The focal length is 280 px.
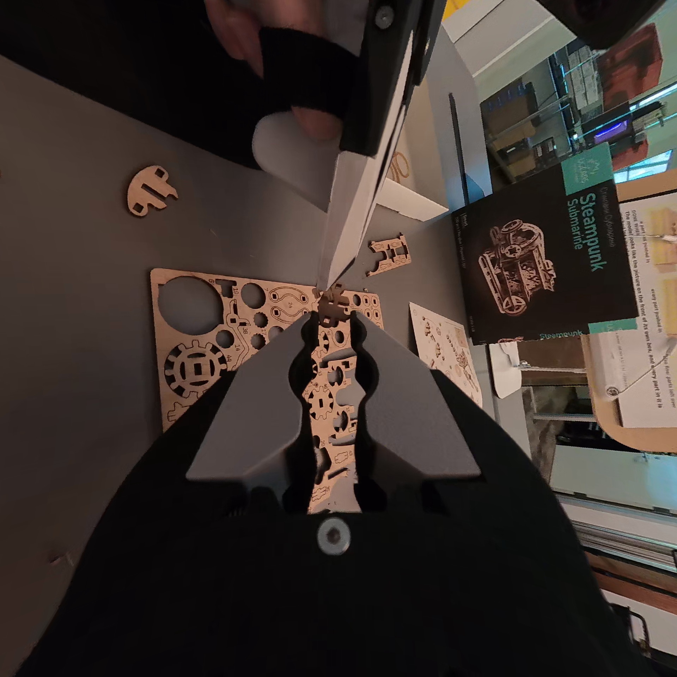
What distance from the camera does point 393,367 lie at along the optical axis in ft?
0.316

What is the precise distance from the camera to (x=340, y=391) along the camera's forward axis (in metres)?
0.217

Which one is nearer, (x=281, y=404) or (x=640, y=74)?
(x=281, y=404)

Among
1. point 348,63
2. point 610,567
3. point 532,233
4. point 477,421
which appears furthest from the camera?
point 610,567

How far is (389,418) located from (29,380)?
5.19 inches

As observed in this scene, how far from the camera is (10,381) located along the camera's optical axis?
0.335 feet

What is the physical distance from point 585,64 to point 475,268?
3534 millimetres

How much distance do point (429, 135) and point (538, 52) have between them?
3387 millimetres

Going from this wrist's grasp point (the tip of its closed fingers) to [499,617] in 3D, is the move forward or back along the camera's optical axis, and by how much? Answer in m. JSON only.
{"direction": "back", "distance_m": 0.112}

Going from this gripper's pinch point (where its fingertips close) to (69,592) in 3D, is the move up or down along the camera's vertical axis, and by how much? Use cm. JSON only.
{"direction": "down", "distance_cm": 5.5}

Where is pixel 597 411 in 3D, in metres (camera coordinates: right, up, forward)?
(0.339, -0.095, 0.371)

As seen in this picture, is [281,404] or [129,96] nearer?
[281,404]

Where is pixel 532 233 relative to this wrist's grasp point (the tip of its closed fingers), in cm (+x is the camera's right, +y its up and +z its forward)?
(24.2, 11.6, 19.7)

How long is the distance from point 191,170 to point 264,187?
0.047 meters

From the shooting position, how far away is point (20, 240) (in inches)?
4.28

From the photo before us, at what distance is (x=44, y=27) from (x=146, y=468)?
0.172 meters

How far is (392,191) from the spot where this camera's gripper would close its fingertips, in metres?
0.175

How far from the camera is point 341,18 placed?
109 millimetres

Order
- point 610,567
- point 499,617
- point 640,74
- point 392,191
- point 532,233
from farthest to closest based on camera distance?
point 640,74, point 610,567, point 532,233, point 392,191, point 499,617

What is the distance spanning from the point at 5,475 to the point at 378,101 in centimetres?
18.4

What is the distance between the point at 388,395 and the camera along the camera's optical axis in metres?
0.085

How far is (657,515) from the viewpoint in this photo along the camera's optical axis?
283.0cm

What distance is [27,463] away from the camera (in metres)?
0.102

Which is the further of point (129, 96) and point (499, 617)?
point (129, 96)

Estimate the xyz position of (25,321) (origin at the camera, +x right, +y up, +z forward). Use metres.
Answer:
(-0.117, 0.007, 0.107)

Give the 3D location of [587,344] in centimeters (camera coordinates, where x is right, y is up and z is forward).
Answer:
(33.2, -0.8, 37.9)

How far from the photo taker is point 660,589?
1763mm
